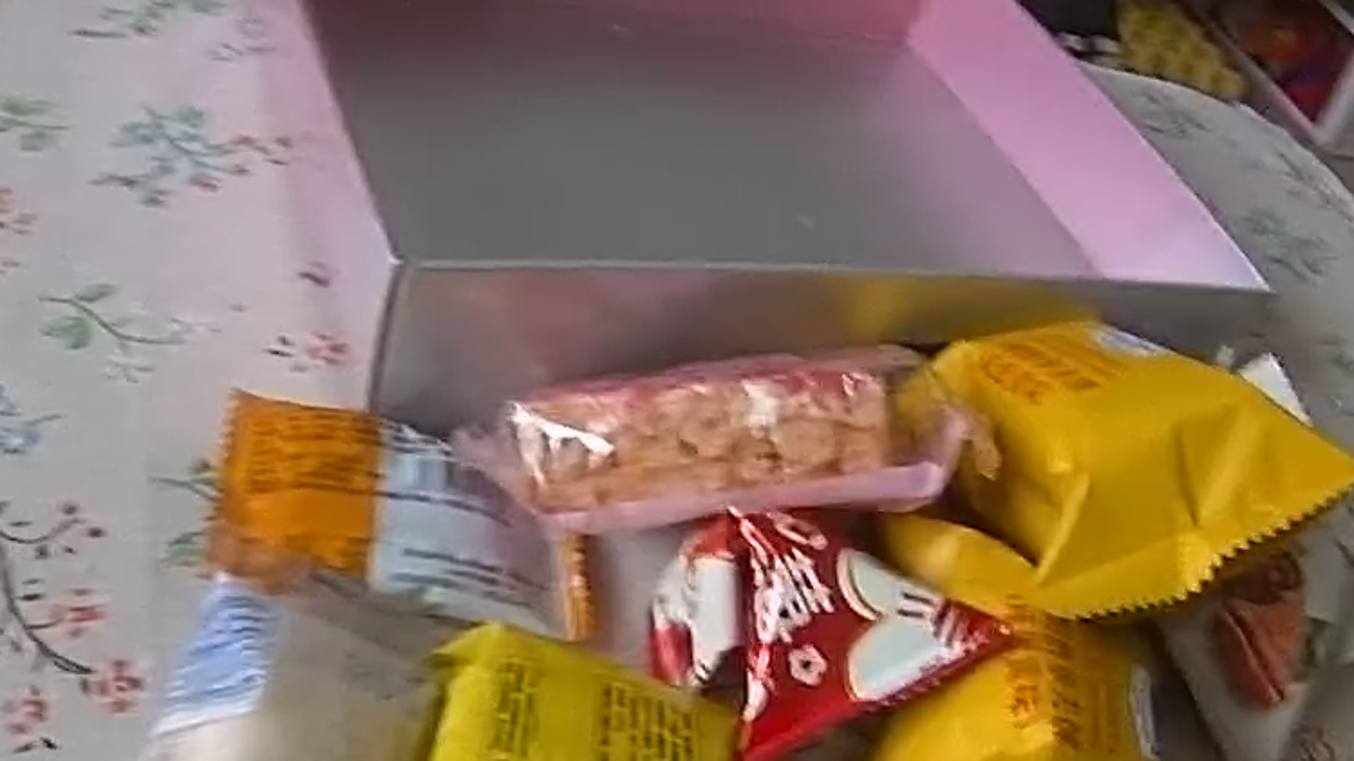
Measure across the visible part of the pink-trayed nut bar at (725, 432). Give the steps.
Physical size ~ 2.7 cm
Endpoints: (719, 362), (732, 513)
Size in the image = sqrt((732 - 719)**2 + (513 - 362)**2) = 152 px
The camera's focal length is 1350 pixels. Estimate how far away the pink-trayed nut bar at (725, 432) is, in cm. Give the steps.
Distance = focal length * physical size / size in the image = 1350 * 2.7 / 152 = 24.0 cm
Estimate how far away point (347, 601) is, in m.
0.238
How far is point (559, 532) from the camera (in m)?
0.263
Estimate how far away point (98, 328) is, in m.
0.284
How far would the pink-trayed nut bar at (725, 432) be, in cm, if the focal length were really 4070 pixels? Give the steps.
Distance = focal length * physical size / size in the image = 4070 * 2.7 / 152 = 72.3 cm
